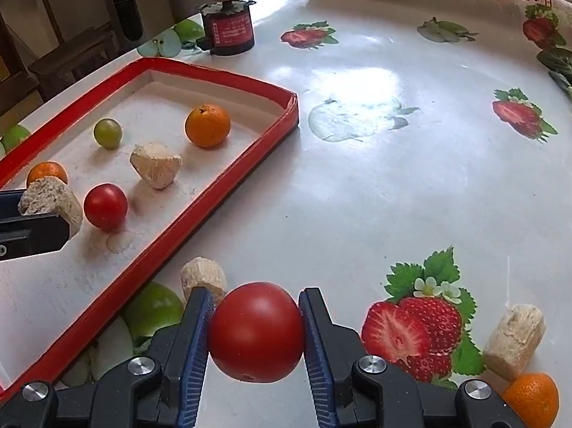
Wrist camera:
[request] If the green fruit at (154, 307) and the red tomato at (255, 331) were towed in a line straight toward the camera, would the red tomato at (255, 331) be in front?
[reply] yes
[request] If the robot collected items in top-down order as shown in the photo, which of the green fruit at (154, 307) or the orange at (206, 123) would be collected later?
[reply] the green fruit
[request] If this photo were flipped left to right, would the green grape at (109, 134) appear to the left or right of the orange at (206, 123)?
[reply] right
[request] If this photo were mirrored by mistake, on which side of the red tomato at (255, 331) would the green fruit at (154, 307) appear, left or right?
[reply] right
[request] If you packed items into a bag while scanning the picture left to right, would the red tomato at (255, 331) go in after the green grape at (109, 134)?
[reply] yes
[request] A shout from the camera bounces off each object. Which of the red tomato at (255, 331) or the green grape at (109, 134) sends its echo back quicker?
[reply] the red tomato
